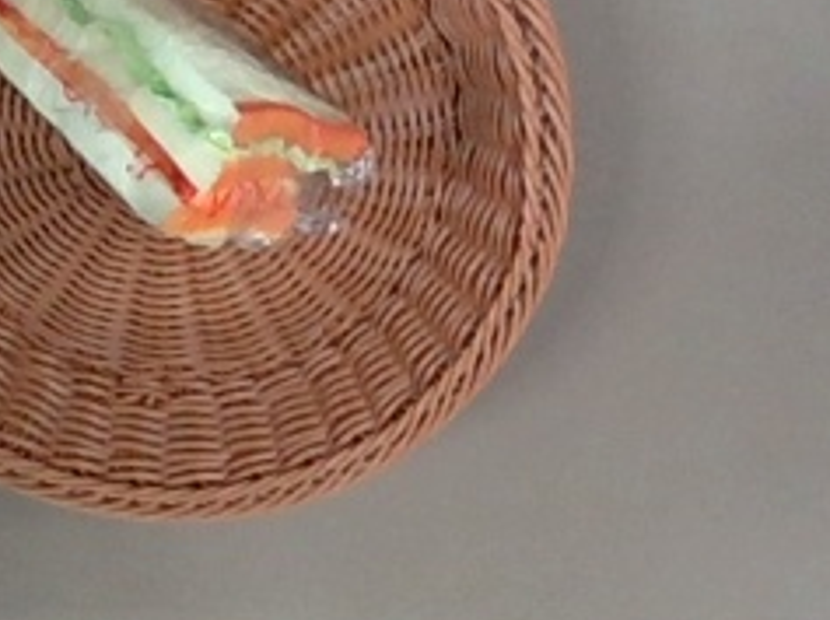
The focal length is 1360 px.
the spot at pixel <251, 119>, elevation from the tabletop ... 11.9 cm
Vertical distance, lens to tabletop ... 49.5 cm
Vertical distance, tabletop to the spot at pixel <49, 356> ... 1.7 cm
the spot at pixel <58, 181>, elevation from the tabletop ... 1.6 cm
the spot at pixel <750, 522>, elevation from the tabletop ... 0.0 cm
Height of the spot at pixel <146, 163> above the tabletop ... 12.1 cm
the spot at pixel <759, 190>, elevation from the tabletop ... 0.0 cm
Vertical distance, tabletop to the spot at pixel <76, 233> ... 1.6 cm
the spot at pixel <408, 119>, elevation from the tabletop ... 1.6 cm
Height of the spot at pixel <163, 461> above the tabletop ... 4.4 cm
